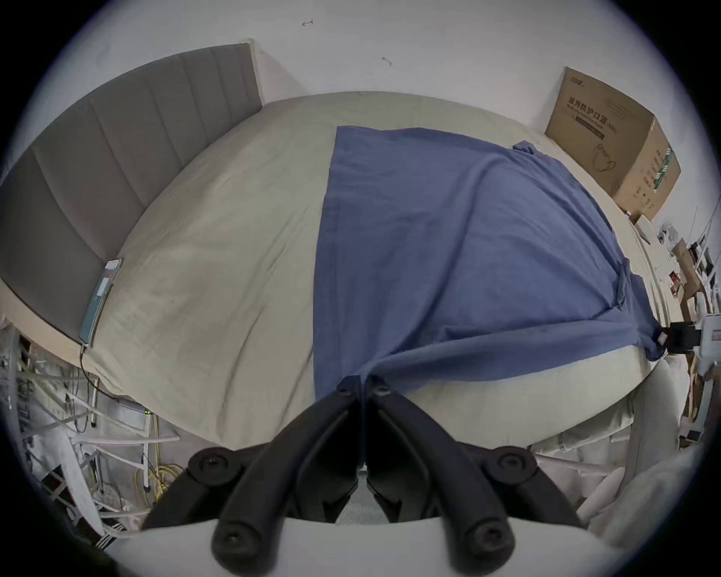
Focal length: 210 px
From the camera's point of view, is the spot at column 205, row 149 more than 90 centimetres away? No
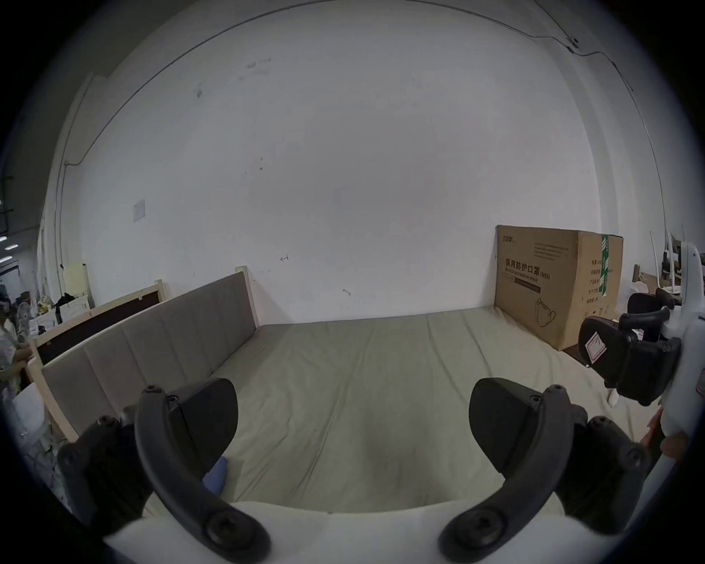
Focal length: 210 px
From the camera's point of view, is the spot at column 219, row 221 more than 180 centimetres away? No
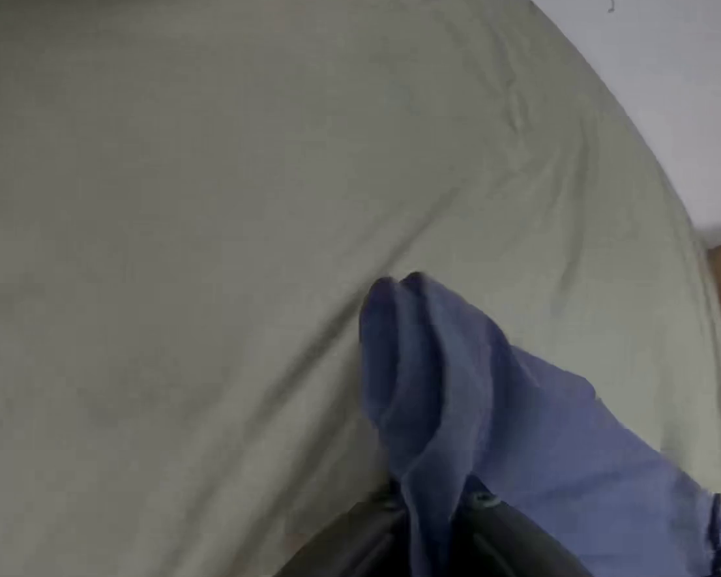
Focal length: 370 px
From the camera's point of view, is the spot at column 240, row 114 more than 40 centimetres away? No
